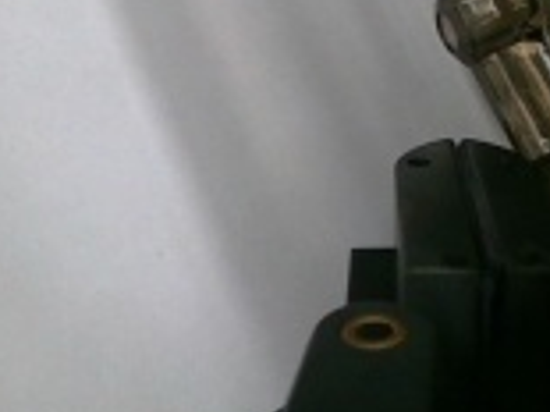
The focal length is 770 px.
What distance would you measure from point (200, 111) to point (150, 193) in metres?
0.014

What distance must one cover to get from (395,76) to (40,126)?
53 mm

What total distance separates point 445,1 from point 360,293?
0.039m

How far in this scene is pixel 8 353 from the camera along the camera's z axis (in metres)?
0.113

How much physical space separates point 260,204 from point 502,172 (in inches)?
1.65

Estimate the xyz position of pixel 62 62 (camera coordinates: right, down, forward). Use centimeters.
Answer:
(-3.1, -2.2, 11.9)

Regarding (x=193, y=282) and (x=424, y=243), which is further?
(x=193, y=282)

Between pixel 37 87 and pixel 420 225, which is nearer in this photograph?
pixel 420 225

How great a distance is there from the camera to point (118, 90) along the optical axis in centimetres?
11.8

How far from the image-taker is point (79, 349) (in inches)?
4.45

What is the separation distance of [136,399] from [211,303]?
0.016 m

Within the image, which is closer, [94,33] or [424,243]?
[424,243]

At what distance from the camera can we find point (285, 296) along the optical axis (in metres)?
0.113

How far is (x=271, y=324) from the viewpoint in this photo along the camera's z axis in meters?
0.112

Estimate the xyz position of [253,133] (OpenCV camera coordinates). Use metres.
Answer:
(-0.003, -0.011, 0.117)

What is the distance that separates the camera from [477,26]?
92mm

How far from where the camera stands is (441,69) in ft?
0.384

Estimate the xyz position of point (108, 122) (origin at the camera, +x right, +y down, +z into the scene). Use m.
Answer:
(-0.024, -0.012, 0.118)

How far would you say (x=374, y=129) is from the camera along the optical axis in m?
0.116

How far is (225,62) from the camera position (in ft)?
0.389
